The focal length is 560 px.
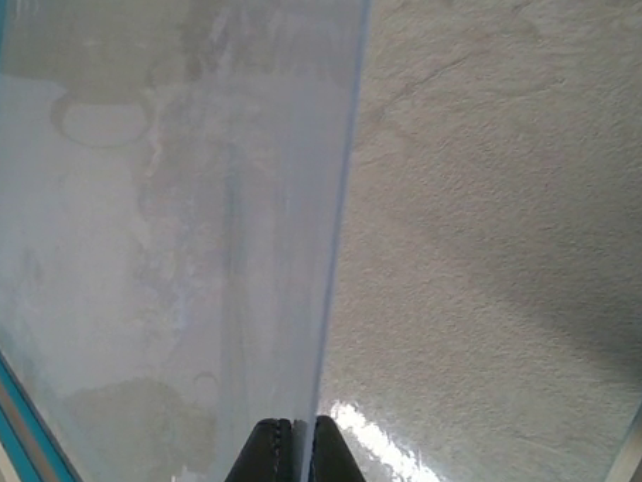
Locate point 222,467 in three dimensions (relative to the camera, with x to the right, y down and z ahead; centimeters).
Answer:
(-3.4, 7.7, 18.5)

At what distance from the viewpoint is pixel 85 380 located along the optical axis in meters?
0.256

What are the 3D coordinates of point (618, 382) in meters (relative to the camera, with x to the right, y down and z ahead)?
(0.056, 0.027, 0.106)

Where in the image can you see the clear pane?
(153,204)

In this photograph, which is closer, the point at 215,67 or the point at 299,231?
the point at 299,231

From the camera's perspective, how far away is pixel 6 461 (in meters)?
0.290

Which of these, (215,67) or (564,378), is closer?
(564,378)

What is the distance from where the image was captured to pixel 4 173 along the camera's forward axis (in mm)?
337

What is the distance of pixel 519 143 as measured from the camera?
4.76 inches

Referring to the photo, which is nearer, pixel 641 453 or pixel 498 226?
pixel 641 453

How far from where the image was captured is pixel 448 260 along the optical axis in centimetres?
13.1

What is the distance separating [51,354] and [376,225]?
8.60 inches

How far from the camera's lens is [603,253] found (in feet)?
0.358

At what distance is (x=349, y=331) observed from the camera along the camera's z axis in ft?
0.493

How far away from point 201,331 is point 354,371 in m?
0.069

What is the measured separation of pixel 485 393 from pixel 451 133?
0.196 ft

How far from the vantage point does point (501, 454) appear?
0.121m

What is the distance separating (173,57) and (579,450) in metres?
0.186
